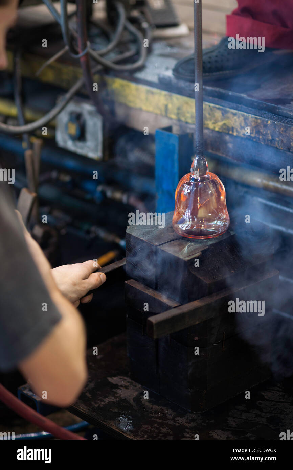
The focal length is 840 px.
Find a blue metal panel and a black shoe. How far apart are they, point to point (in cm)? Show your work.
Blue metal panel: pixel (171, 164), depth ≈ 222.6 cm
Black shoe: pixel (224, 61), depth ≈ 223.2 cm
Gap across the image ≈ 30.8 cm
Depth gap = 223.2 − 222.6 = 0.6 cm
Straight-line distance = √(gap across the image² + depth gap²) = √(30.8² + 0.6²) = 30.8 cm
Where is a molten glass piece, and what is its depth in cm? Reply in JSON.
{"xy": [200, 203], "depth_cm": 187.1}
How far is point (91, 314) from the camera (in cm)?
248.2
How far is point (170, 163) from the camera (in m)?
2.228
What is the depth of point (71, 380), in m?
1.440
